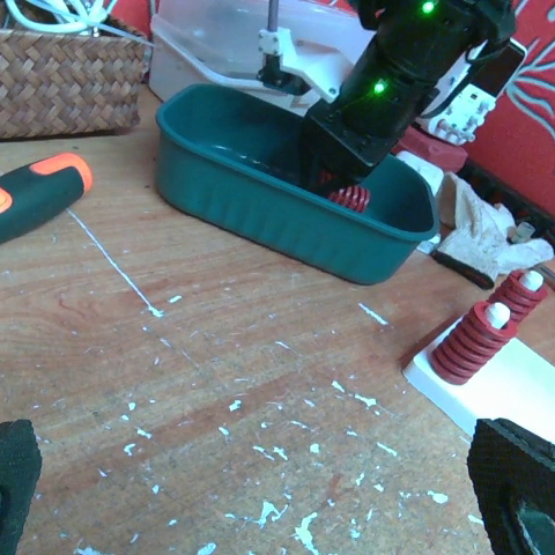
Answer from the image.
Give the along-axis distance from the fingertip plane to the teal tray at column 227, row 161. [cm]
25.9 cm
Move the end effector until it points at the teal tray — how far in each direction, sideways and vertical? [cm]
Left by 2.0 cm, up by 1.0 cm
